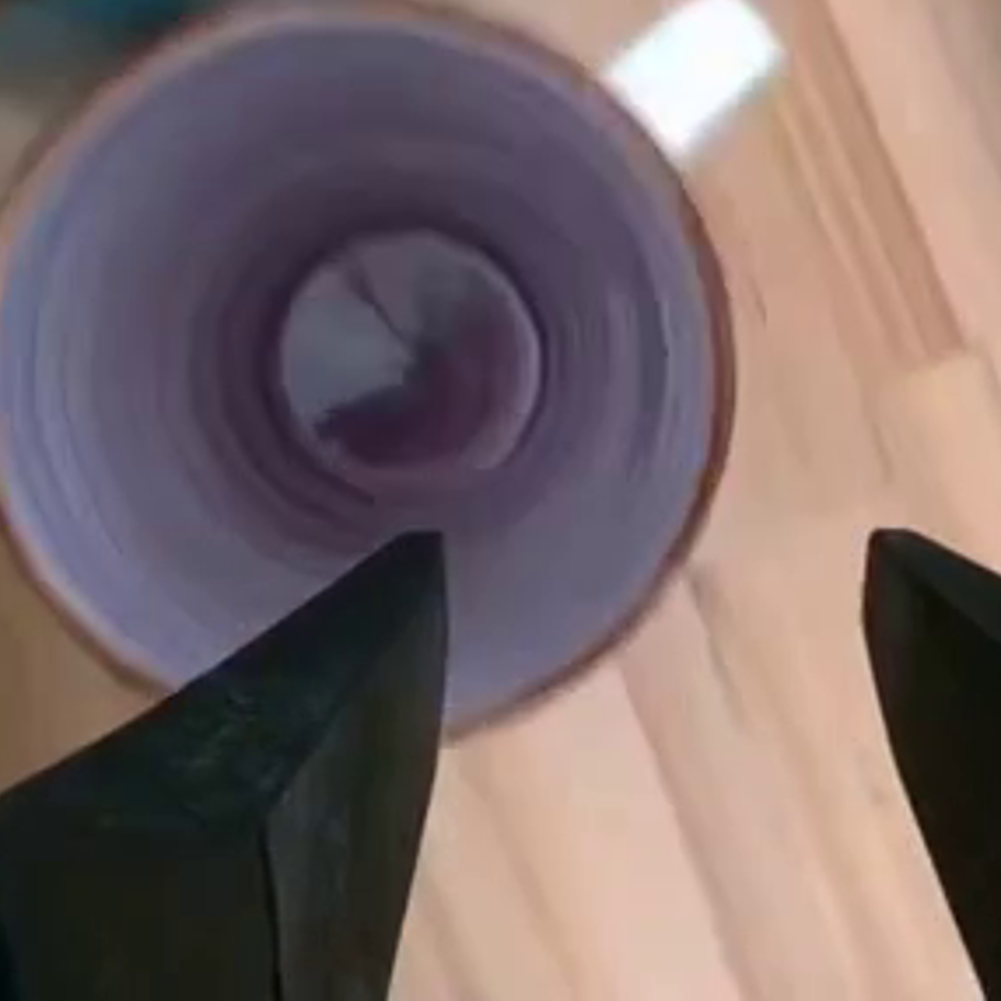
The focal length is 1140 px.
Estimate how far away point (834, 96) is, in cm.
24.1
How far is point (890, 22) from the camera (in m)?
0.241
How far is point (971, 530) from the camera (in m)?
0.247
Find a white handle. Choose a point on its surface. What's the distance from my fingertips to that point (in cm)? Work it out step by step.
Where the fingertips would meet: pixel (672, 572), depth ≈ 10.9 cm
White handle: pixel (691, 71), depth ≈ 23.3 cm
Forward = object depth − fingertip depth = 23.3 − 10.9 = 12.4 cm
Right of the fingertips ≈ 1.6 cm
Down from the fingertips ≈ -8.2 cm
Straight-line distance = √(forward² + right² + down²) = √(12.4² + 1.6² + (-8.2)²) = 15.0 cm
